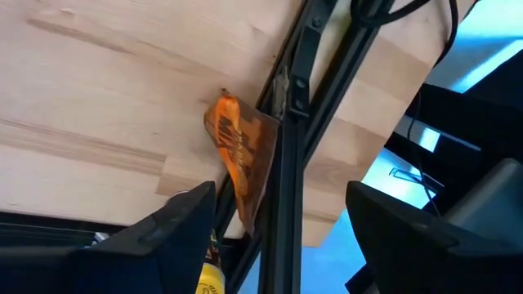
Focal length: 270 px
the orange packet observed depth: 7.0 inches.
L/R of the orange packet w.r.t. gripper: Left.
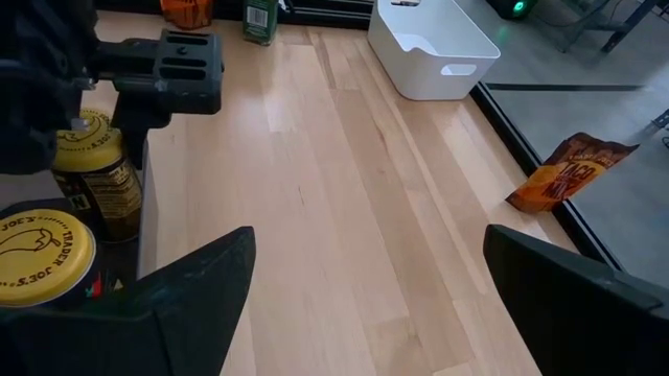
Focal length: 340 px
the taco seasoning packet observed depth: 13.8 inches.
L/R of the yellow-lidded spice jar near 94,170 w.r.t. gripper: Left.
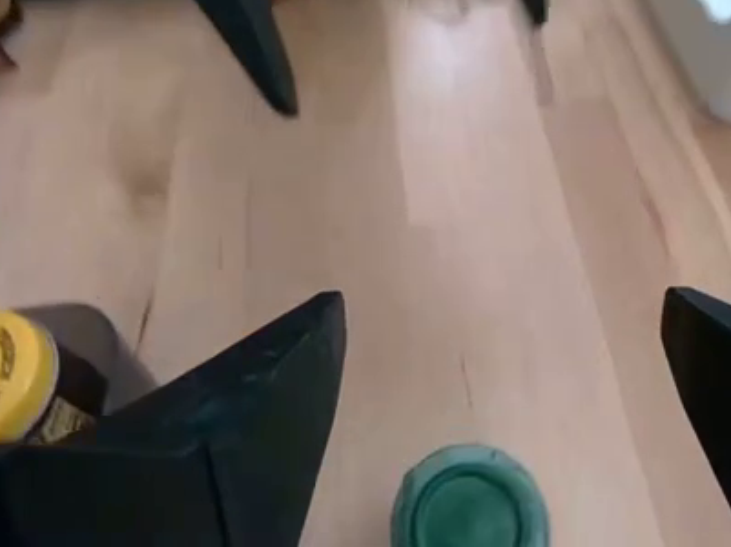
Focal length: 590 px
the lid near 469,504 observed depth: 6.6 inches.
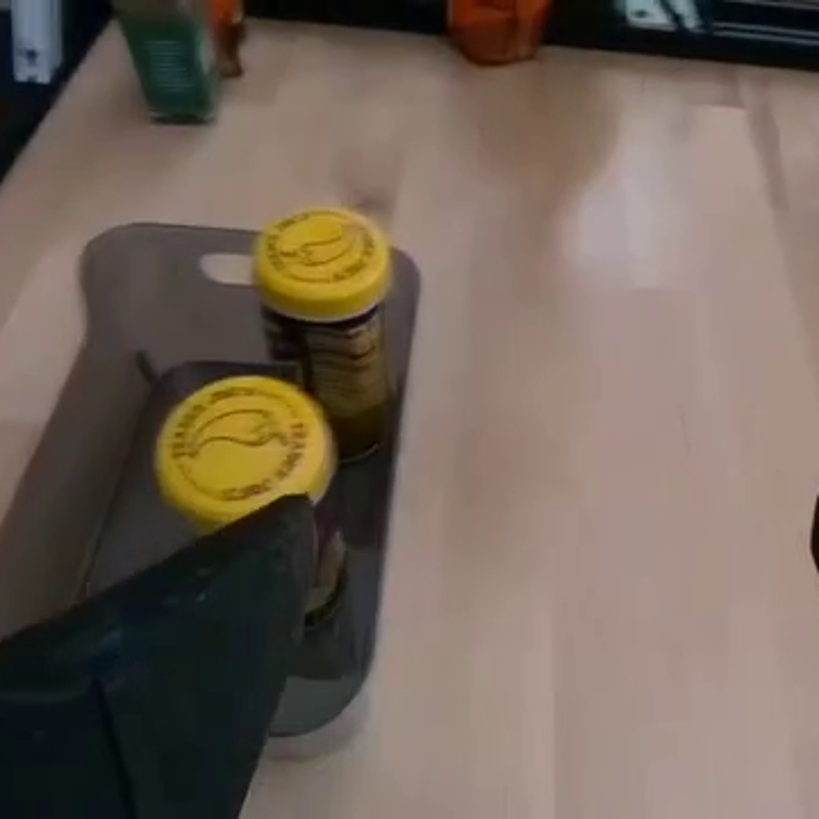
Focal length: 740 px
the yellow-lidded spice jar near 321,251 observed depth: 10.2 inches.
